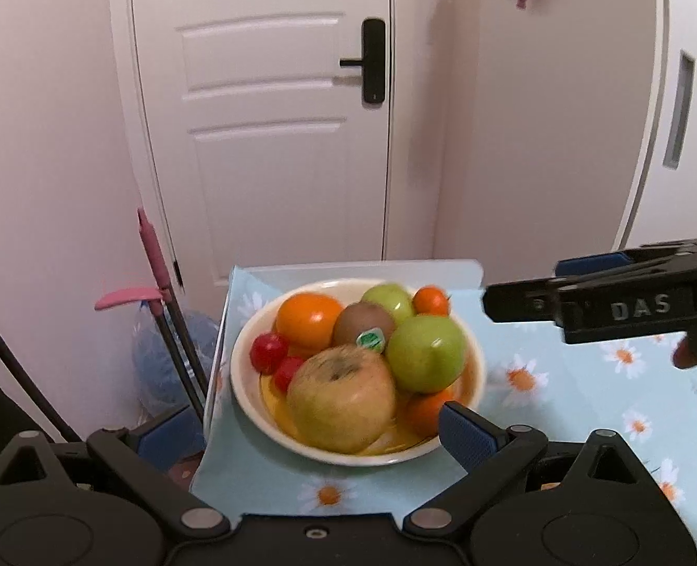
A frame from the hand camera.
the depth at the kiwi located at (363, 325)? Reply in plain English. From the viewpoint of this photo, the kiwi located at (363, 325) is 11.3 in away.
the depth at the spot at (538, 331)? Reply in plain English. From the viewpoint of this photo, the spot at (538, 331) is 14.9 in away.
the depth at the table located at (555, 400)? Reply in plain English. From the viewpoint of this photo, the table located at (555, 400) is 11.9 in away.
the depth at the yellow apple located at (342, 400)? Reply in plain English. From the viewpoint of this photo, the yellow apple located at (342, 400) is 8.8 in away.
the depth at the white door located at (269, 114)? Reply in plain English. From the viewpoint of this photo, the white door located at (269, 114) is 42.8 in away.
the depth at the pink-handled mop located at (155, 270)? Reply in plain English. From the viewpoint of this photo, the pink-handled mop located at (155, 270) is 18.5 in away.
